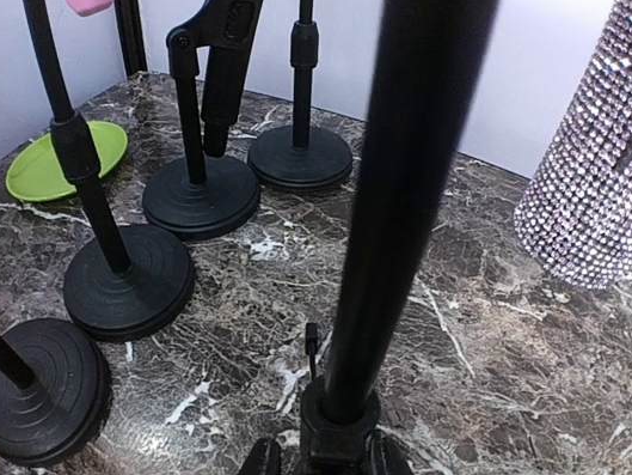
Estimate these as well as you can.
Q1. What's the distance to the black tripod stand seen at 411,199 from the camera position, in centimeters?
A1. 4.2

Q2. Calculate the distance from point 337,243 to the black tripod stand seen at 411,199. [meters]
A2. 0.305

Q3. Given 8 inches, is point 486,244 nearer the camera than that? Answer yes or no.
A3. no

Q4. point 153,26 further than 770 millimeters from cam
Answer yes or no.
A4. no

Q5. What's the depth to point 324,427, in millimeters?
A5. 84

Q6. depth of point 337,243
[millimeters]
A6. 346

